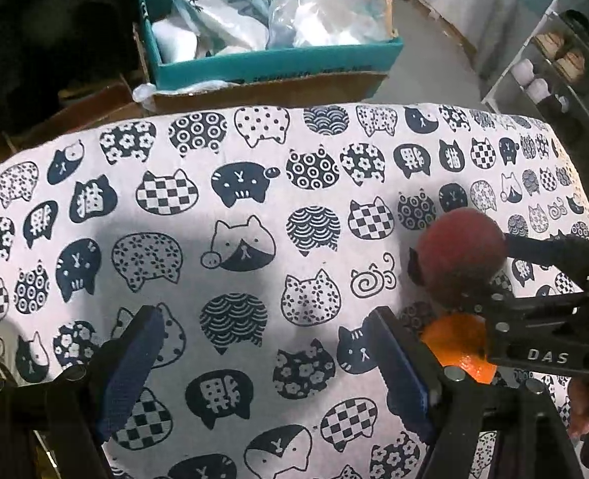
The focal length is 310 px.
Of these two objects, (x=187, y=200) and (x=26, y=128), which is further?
(x=26, y=128)

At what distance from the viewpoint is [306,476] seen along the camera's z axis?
0.152 meters

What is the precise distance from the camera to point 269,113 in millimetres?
221

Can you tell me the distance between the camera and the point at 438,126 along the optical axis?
0.877 ft

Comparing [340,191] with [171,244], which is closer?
[171,244]

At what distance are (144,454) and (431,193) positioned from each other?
28.5 centimetres

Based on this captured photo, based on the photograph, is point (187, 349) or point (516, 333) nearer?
point (516, 333)

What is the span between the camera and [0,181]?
0.158m

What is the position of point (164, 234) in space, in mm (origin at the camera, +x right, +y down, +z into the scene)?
(-79, -2, 177)

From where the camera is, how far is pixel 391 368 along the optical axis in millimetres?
94

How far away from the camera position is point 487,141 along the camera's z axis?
28.3cm

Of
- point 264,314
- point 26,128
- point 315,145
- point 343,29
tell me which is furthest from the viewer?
point 26,128

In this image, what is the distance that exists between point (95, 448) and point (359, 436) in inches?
6.90

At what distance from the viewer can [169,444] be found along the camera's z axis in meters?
0.129

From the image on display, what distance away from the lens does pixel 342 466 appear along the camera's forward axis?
0.528 feet

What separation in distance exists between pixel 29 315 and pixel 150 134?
0.502ft

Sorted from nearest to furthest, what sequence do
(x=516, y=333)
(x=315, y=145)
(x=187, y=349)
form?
(x=516, y=333) → (x=187, y=349) → (x=315, y=145)

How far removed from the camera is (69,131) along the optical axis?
19.94 inches

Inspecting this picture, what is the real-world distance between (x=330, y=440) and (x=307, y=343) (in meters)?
0.067

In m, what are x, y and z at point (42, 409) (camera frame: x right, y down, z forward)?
(-0.065, 0.047, 0.053)

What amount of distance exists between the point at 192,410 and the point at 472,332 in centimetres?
17.2

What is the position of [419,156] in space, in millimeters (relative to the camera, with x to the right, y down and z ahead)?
(114, -73, 260)

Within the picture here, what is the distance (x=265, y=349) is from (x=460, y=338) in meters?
0.120
